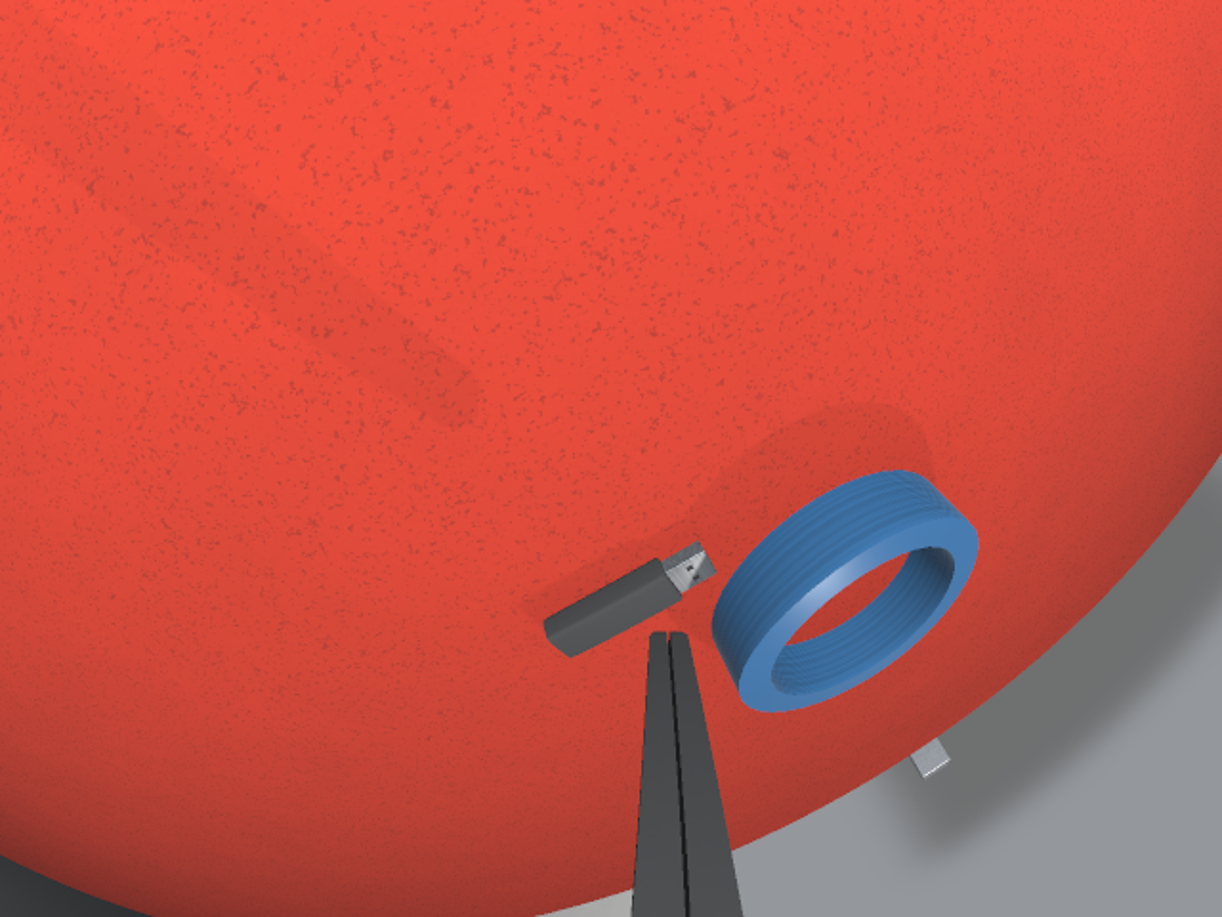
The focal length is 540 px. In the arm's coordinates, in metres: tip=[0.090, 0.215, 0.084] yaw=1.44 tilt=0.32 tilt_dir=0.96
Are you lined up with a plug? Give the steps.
Plug: pixel (627, 600)
Spot straight below the gripper: (619, 530)
Offset right in the picture ≈ 0.000 m
Offset up in the picture ≈ -0.019 m
Picture right, in the arm's axes = (cos(yaw), sin(yaw)) = (cos(1.44), sin(1.44)) = (0.130, 0.991)
Picture up, in the arm's axes = (-sin(yaw), cos(yaw)) = (-0.991, 0.130)
Move = offset right × picture right + offset up × picture up = 0.000 × (0.130, 0.991) + (-0.019) × (-0.991, 0.130) = (0.019, -0.002) m
Target = tip + move = (0.090, 0.215) + (0.019, -0.002) = (0.109, 0.213) m
Distance to move = √(0.019² + (-0.002)²) = 0.019 m
Lined up (within 0.02 m)? 0.019 < 0.02, so yes
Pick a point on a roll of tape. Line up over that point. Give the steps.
Roll of tape: pixel (825, 564)
Spot straight below the gripper: (619, 530)
Offset right in the picture ≈ 0.053 m
Offset up in the picture ≈ -0.008 m
Picture right, in the arm's axes = (cos(yaw), sin(yaw)) = (cos(1.44), sin(1.44)) = (0.130, 0.991)
Picture up, in the arm's axes = (-sin(yaw), cos(yaw)) = (-0.991, 0.130)
Move = offset right × picture right + offset up × picture up = 0.053 × (0.130, 0.991) + (-0.008) × (-0.991, 0.130) = (0.015, 0.051) m
Target = tip + move = (0.090, 0.215) + (0.015, 0.051) = (0.105, 0.266) m
Distance to move = √(0.015² + 0.051²) = 0.053 m
Lined up to begin with (within 0.02 m)? 0.053 ≥ 0.02, so no
